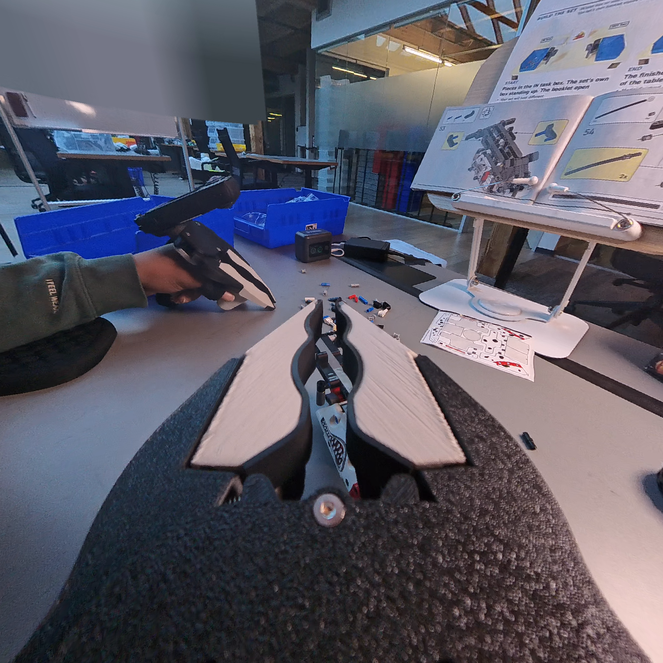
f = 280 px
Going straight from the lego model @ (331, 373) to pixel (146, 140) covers 3.25 metres.
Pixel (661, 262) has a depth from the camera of 1.57 metres.
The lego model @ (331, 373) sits 0.23 metres from the camera.
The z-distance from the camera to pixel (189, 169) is 2.19 metres.
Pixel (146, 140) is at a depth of 2.46 metres.
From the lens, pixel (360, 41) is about 4.43 metres away.
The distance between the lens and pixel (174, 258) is 0.36 metres.
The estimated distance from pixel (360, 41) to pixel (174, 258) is 6.12 metres.
